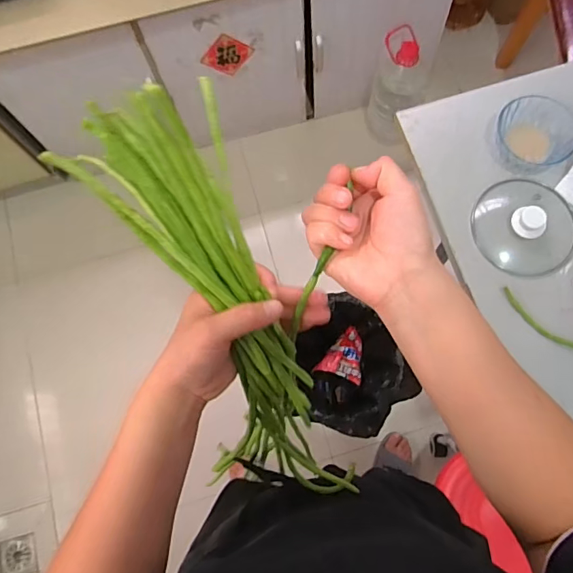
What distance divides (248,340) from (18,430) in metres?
1.509

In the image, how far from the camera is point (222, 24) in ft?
4.233

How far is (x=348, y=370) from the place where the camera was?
113.7 centimetres

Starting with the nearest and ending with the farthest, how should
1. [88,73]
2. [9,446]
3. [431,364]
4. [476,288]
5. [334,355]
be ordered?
1. [431,364]
2. [476,288]
3. [334,355]
4. [88,73]
5. [9,446]

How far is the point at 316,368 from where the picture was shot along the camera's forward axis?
3.757 ft

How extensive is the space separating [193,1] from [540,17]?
3.887 ft

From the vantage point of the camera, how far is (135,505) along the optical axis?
0.365 metres

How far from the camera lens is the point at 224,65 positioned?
140.3 cm

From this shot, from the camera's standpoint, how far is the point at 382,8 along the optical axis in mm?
1366

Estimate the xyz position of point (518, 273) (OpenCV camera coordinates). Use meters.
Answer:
(0.379, -0.022, 0.754)

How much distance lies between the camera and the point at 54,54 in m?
1.240

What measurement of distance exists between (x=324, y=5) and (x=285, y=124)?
477mm

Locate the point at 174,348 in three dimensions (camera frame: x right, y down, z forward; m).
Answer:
(-0.086, 0.048, 0.377)

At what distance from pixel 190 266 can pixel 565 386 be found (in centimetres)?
59.0

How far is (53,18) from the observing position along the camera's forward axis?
3.928ft

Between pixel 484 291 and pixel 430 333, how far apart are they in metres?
0.446

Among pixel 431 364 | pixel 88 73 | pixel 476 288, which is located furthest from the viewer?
pixel 88 73

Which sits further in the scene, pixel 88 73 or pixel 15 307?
pixel 15 307

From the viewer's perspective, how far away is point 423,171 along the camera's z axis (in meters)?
0.785

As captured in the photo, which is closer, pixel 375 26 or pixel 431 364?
pixel 431 364

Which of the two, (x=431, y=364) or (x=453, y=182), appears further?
(x=453, y=182)

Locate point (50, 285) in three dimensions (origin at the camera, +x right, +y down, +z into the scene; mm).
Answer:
(-786, -2, 1649)

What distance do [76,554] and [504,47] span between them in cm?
210.5
